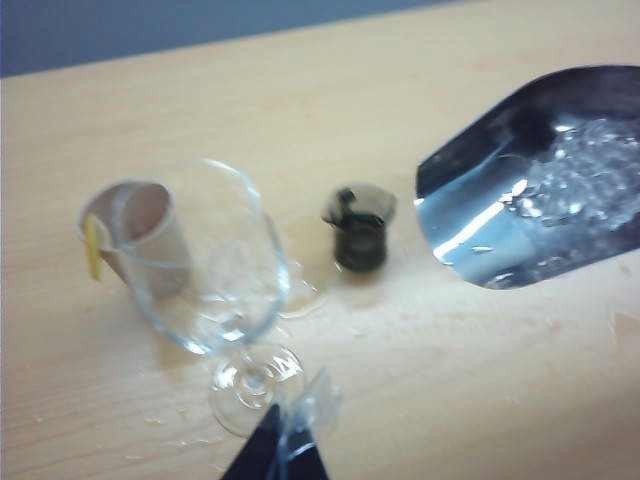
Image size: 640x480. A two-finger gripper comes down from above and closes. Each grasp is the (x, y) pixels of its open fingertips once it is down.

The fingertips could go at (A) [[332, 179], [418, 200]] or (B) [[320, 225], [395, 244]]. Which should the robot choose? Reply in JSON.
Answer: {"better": "B", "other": "misses"}

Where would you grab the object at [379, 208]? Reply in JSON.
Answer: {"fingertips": [[313, 228], [404, 229]]}

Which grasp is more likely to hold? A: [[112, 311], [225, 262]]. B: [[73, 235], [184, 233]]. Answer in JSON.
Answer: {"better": "B", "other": "misses"}

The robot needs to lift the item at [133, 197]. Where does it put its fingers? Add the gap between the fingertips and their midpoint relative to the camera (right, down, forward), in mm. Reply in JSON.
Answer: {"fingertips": [[79, 251], [184, 201]], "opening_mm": 86, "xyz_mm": [-153, -13, 360]}

